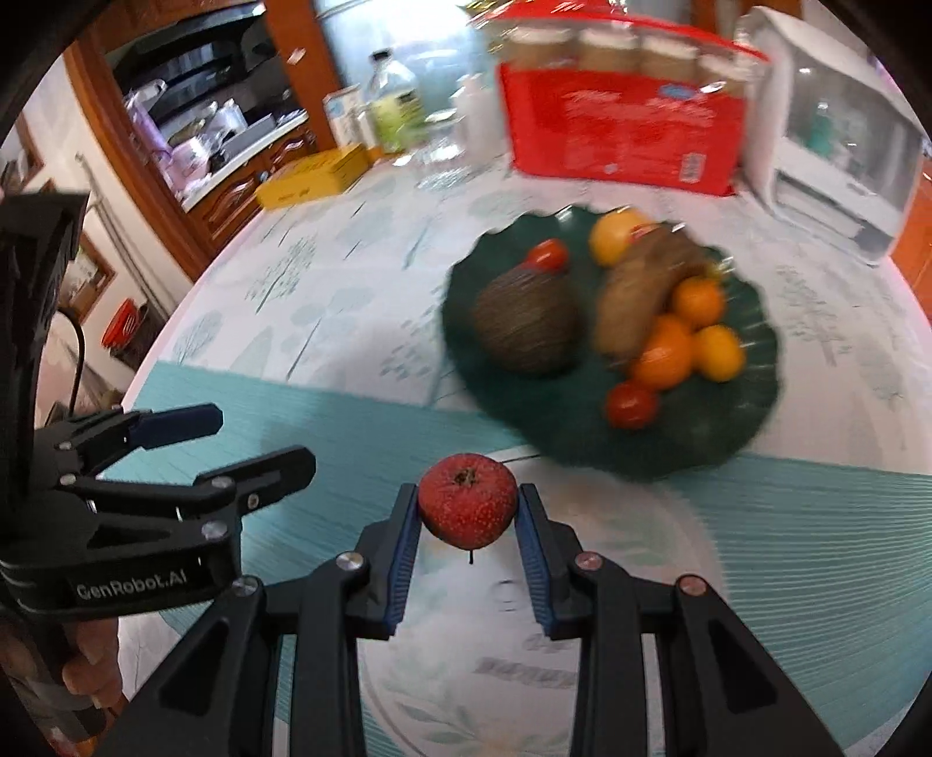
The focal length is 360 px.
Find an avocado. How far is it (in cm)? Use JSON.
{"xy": [525, 324], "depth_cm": 17.5}
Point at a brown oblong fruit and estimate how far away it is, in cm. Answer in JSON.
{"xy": [635, 297], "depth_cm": 15.6}
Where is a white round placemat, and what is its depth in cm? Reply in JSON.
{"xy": [655, 534], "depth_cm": 16.1}
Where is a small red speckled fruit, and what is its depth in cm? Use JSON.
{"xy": [468, 501], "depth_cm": 10.3}
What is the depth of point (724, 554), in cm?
14.5
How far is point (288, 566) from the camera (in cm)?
18.4
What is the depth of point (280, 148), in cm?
117.6
